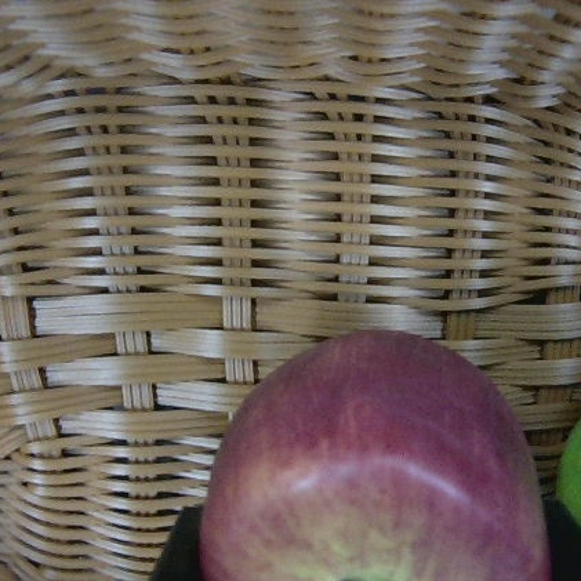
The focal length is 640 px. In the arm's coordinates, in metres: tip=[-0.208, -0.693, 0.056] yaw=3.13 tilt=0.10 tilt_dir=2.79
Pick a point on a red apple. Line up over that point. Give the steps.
Red apple: at (371, 501)
Where the gripper would land: (368, 529)
Offset right in the image: about -0.006 m
Offset up in the image: about 0.026 m
Image right, in the arm's axes = (cos(yaw), sin(yaw)) = (cos(3.13), sin(3.13)) = (-1.000, 0.012)
Image up, in the arm's axes = (-sin(yaw), cos(yaw)) = (-0.012, -1.000)
Move = offset right * image right + offset up * image up = -0.006 * (-1.000, 0.012) + 0.026 * (-0.012, -1.000) = (0.006, -0.026) m
Goal = tip + move = (-0.208, -0.693) + (0.006, -0.026) = (-0.202, -0.719) m
Length of the move = sqrt(0.006^2 + (-0.026)^2) = 0.027 m
Already lined up (within 0.02 m)? 0.027 >= 0.02, so no
